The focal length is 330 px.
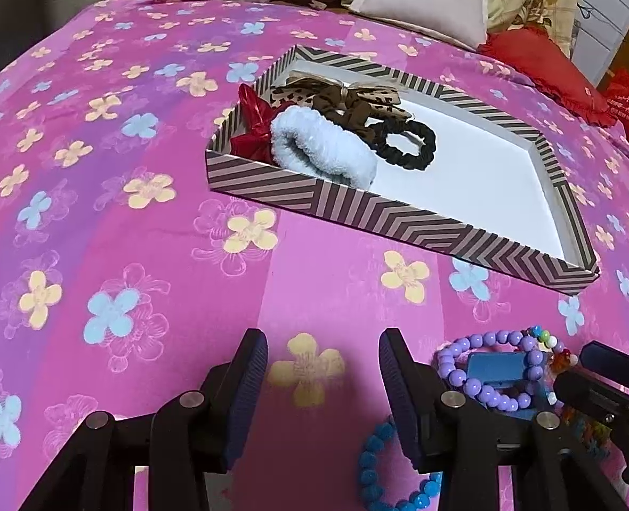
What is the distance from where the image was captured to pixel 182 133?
26.5 cm

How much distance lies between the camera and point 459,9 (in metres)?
0.668

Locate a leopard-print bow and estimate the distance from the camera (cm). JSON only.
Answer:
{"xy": [351, 100], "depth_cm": 29.2}

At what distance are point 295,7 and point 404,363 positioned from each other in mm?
747

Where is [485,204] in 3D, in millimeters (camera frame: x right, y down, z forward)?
(159, -47, 273)

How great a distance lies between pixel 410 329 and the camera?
7.65 inches

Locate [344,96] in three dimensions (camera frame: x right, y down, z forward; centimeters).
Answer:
(2.9, -15.7, 29.6)

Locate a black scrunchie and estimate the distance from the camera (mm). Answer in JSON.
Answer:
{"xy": [404, 143], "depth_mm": 300}

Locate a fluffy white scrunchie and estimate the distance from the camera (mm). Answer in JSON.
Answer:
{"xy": [324, 154], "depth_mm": 218}

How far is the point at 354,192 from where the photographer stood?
0.654ft

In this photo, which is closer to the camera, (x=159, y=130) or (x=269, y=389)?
(x=269, y=389)

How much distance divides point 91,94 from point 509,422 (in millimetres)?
456

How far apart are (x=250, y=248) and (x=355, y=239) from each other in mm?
72

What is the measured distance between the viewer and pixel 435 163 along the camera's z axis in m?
0.291

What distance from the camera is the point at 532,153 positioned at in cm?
34.1

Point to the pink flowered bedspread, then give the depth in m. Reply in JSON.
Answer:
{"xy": [74, 194], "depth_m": 0.211}

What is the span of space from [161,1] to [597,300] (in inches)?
37.33

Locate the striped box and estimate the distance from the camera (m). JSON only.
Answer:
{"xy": [378, 215], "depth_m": 0.212}

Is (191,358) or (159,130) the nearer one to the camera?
(191,358)

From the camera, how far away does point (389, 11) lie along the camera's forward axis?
68.9cm

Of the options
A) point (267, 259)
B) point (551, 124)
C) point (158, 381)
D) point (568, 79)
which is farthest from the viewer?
point (568, 79)

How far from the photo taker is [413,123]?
0.292 meters
